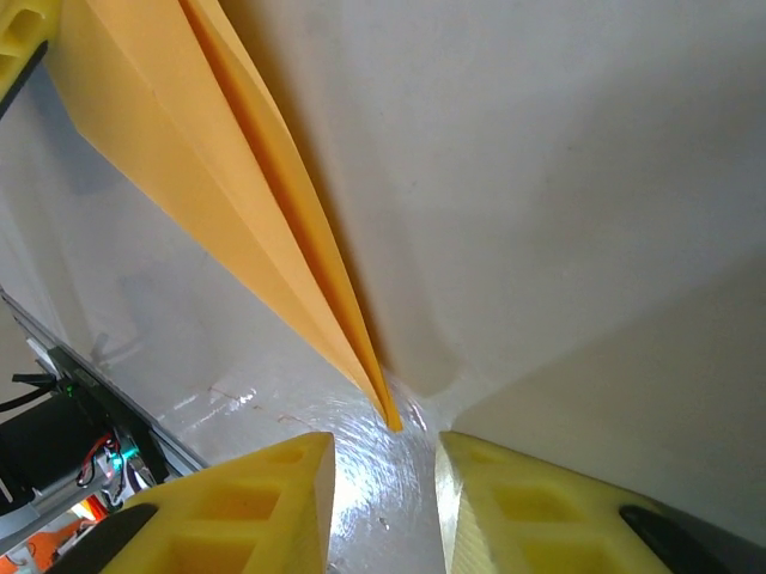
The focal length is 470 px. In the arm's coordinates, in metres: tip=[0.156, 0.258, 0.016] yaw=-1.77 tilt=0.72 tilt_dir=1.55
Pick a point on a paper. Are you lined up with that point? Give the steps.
Paper: pixel (160, 86)
Going straight down, the gripper lands at: (407, 435)
Offset right in the image: about -0.067 m
Offset up in the image: about 0.061 m
Image right, in the arm's axes = (cos(yaw), sin(yaw)) = (cos(-1.77), sin(-1.77)) = (-0.198, -0.980)
Image up, in the arm's axes = (-sin(yaw), cos(yaw)) = (0.980, -0.198)
Move = offset right * image right + offset up * image up = -0.067 * (-0.198, -0.980) + 0.061 * (0.980, -0.198) = (0.073, 0.054) m
New position = tip + move = (0.156, 0.258) + (0.073, 0.054) = (0.229, 0.312) m
Distance to move = sqrt(0.073^2 + 0.054^2) = 0.091 m
Lined up (within 0.02 m)? 0.091 >= 0.02, so no
